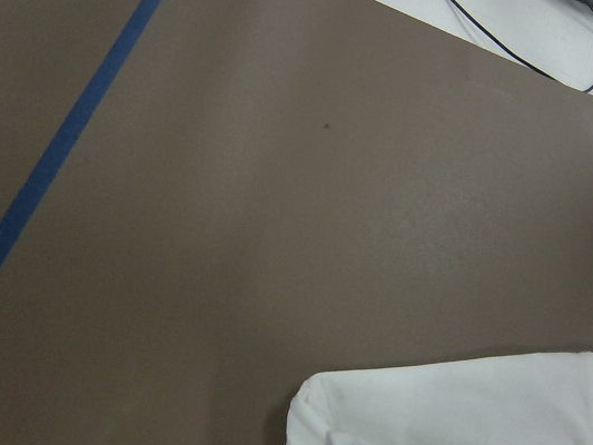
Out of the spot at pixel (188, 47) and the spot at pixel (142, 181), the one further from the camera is the spot at pixel (188, 47).
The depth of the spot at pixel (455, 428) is 0.25 m.
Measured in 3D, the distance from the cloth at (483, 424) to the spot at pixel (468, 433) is 0.01 m.
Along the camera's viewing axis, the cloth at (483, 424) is 0.25 m out.
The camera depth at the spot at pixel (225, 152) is 0.27 m.
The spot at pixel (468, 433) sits 0.25 m from the camera.
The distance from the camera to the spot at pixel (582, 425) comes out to 0.26 m.
